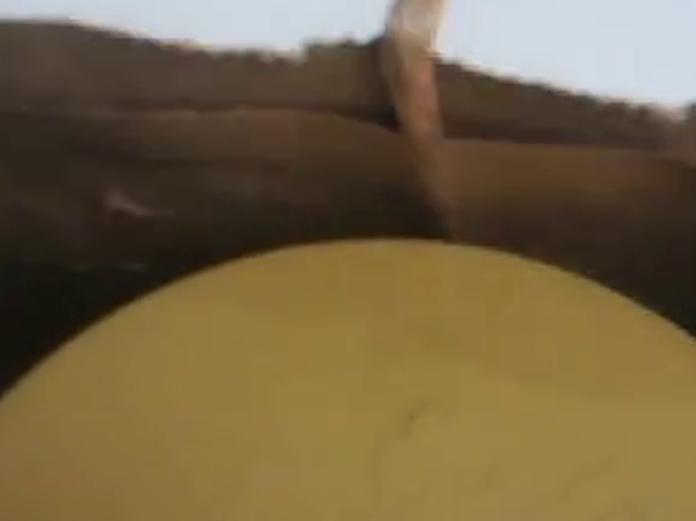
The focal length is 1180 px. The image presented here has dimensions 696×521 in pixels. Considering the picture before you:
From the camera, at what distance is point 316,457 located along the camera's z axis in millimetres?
83

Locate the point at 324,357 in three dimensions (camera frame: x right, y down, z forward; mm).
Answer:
(-2, 7, 89)

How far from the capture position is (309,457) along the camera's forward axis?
83mm

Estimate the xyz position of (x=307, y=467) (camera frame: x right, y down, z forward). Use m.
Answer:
(-0.003, 0.015, 0.082)

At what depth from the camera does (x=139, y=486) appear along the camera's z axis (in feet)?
0.268

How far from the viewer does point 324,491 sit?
0.265ft

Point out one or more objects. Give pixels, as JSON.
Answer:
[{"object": "bag", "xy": [80, 111]}]

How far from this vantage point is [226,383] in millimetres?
88

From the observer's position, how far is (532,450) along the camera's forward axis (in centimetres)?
8.4

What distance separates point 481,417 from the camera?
8.6 cm

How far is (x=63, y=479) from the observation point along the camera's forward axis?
83mm
